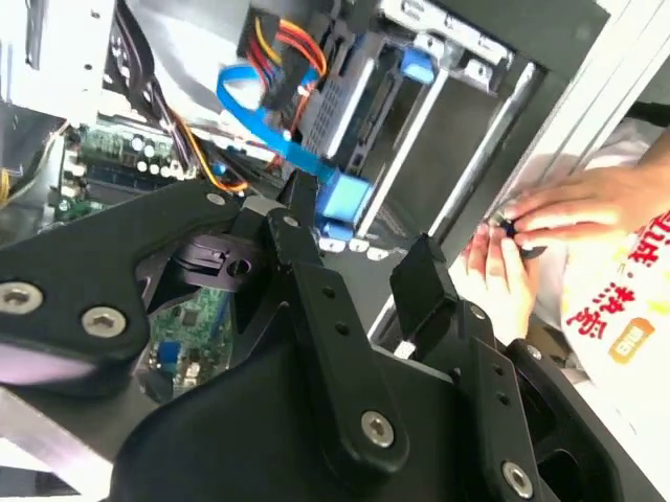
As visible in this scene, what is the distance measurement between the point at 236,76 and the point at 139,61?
0.047 metres

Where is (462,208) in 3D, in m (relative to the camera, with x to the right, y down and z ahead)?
(0.079, -0.025, 0.254)

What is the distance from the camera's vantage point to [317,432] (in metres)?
0.065

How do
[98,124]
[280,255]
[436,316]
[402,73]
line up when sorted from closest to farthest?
1. [280,255]
2. [436,316]
3. [402,73]
4. [98,124]

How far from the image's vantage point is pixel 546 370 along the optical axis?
106 millimetres

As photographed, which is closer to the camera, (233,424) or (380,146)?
(233,424)

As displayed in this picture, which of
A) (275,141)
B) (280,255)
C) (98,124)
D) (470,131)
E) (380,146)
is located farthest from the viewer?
(98,124)

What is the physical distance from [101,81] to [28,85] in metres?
0.026

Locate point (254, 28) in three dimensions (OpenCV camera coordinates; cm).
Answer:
(-3.7, -10.4, 19.4)

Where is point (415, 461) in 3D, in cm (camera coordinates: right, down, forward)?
(1.3, 3.5, 6.8)

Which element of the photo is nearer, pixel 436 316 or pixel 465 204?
pixel 436 316

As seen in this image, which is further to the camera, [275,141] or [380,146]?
[380,146]

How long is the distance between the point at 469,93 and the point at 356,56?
9.1 centimetres

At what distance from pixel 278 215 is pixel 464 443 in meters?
0.069

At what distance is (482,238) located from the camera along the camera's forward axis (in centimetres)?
49.8

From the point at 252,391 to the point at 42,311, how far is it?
3.3cm

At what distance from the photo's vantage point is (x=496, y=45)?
20.5cm

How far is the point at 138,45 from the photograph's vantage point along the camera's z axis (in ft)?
0.658

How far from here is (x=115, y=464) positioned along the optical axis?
0.172 feet

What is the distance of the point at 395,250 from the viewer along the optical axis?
0.910ft

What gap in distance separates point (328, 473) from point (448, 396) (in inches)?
1.38

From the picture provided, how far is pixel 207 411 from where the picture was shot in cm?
6.1

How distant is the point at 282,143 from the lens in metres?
0.191
